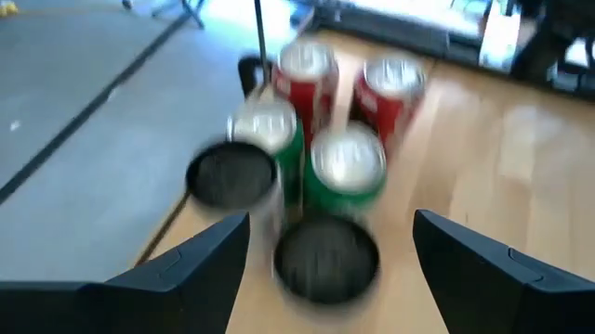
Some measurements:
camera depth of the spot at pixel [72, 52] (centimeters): 180.4
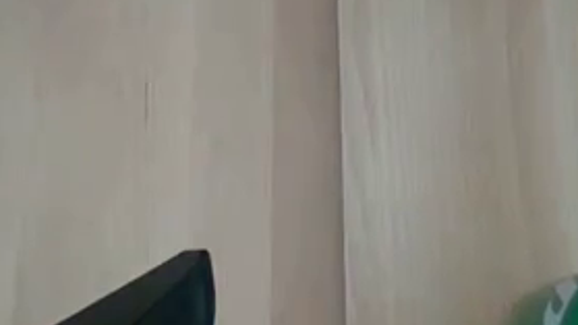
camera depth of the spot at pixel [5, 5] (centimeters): 43.1
